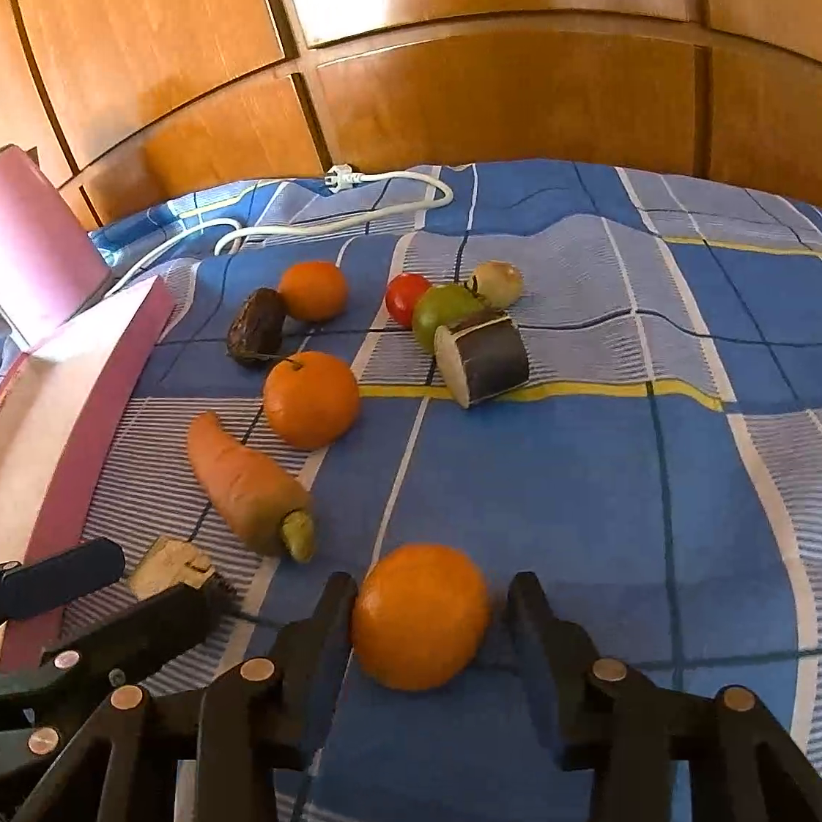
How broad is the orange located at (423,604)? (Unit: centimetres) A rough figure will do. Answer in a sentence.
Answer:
That'd be about 3 centimeters.
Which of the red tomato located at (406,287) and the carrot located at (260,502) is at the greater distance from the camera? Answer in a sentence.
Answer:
The more distant is the red tomato.
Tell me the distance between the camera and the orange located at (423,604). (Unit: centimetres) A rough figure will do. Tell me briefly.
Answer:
Estimated at 10 centimeters.
